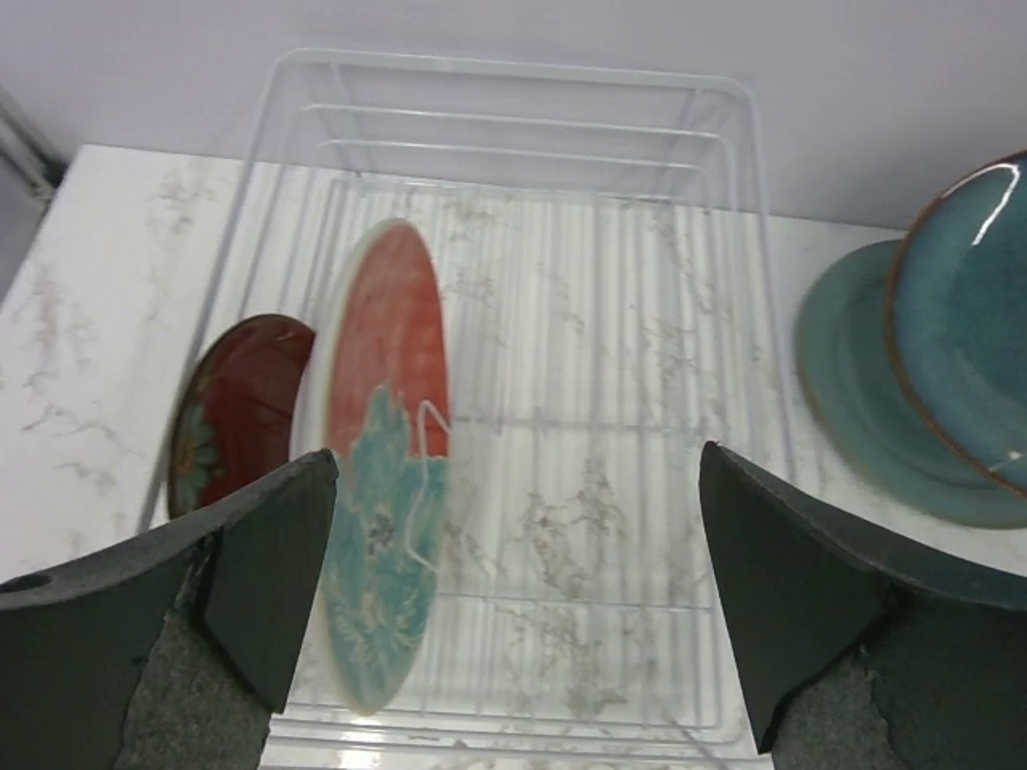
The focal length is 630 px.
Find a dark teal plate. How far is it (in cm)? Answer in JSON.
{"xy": [860, 408], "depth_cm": 42.8}
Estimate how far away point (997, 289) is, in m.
0.376
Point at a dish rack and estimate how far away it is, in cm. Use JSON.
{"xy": [586, 204], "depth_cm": 50.4}
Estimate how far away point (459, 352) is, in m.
0.447
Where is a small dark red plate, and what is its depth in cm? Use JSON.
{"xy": [233, 417], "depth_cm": 29.3}
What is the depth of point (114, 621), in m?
0.069
